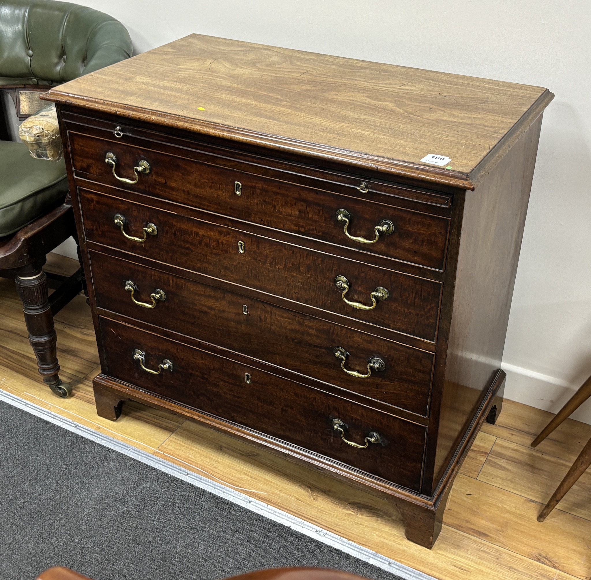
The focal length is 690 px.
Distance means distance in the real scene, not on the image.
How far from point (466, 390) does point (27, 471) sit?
1.18 m

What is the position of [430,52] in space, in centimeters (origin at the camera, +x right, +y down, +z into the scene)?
(34, -61, 175)

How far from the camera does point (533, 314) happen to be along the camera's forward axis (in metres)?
1.97

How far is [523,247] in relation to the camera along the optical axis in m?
1.89

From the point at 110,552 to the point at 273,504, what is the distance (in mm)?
412

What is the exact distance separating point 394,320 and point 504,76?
733 mm

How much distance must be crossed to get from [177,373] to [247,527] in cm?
43

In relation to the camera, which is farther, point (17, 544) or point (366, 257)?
point (17, 544)

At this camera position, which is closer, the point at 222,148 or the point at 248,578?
the point at 248,578

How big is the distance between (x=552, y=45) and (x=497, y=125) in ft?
1.37

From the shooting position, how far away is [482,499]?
1790mm

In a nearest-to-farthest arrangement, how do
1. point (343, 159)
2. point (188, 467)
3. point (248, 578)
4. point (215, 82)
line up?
1. point (248, 578)
2. point (343, 159)
3. point (215, 82)
4. point (188, 467)

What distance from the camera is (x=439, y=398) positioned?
4.78 ft

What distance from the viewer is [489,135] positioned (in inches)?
51.6

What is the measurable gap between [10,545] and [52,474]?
229 mm

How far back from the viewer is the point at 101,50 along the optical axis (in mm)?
1943

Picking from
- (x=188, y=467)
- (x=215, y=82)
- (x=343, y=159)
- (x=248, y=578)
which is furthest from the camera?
(x=188, y=467)

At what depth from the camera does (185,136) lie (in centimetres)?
142

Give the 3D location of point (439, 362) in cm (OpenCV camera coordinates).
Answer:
(30, 15, 141)

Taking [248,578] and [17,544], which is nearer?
[248,578]

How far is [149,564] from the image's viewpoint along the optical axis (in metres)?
1.61

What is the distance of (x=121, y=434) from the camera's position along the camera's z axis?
1979 millimetres

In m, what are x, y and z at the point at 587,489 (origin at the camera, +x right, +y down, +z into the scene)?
(0.78, 0.53, 1.84)
